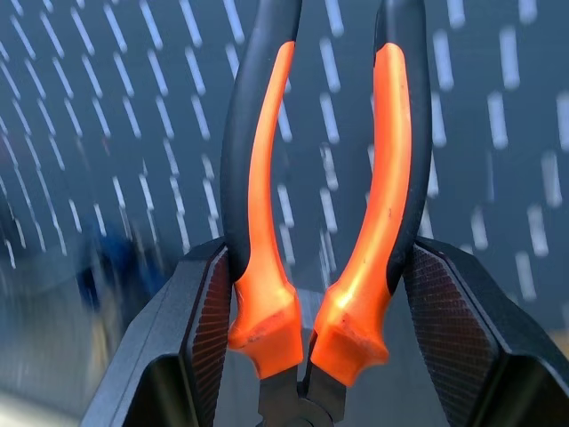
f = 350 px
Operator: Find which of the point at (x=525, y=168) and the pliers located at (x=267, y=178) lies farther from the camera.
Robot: the point at (x=525, y=168)
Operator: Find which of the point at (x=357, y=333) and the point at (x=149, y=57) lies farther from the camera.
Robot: the point at (x=149, y=57)
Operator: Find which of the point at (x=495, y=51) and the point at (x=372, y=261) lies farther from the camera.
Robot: the point at (x=495, y=51)
